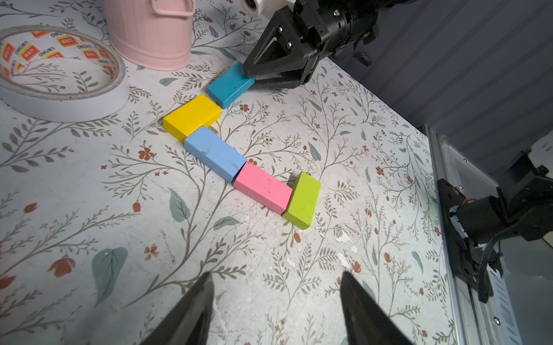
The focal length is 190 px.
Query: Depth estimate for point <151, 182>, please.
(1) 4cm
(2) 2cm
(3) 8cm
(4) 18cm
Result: 4
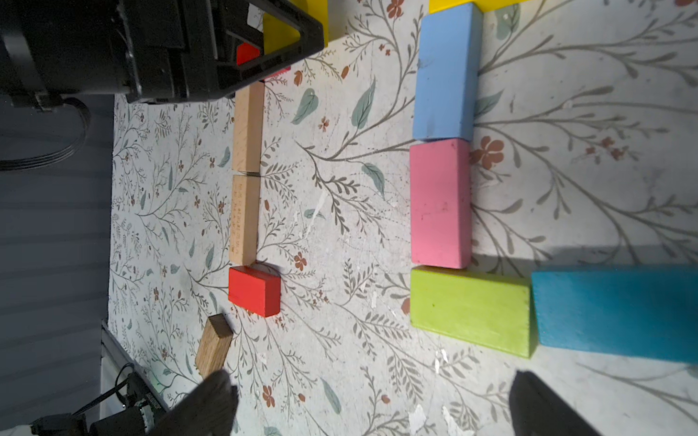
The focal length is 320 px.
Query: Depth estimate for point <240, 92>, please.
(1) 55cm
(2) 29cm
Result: 2
